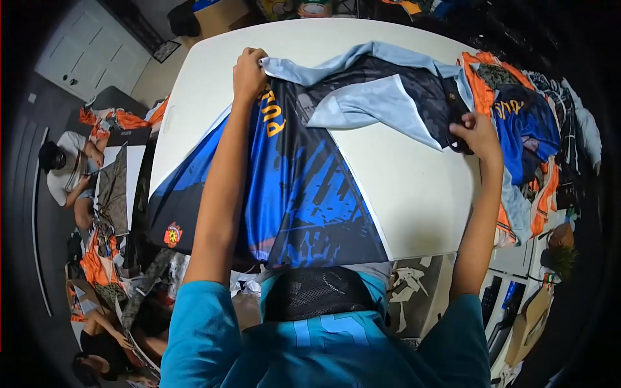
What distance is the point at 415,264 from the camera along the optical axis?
3.206ft

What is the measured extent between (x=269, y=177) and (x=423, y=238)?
0.921 feet

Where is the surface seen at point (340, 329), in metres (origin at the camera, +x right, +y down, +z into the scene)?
(0.053, 0.234, 0.296)

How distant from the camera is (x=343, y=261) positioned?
300 mm

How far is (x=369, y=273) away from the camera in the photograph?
43.0 cm

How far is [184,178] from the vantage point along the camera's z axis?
13.23 inches

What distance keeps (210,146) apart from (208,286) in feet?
0.857

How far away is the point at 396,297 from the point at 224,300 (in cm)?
106.1

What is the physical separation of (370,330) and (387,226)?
194mm

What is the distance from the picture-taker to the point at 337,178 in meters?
0.319

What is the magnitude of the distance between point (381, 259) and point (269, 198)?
0.209 meters

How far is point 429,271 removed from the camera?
97.6 cm

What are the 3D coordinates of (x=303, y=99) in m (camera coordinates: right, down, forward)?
(-0.013, -0.174, 0.318)

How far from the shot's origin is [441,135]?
1.042 feet

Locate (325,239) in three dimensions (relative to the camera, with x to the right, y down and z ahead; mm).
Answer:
(24, 66, 306)

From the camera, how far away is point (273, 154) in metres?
0.336

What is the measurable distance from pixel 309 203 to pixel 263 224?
0.266 feet

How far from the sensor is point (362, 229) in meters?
0.305
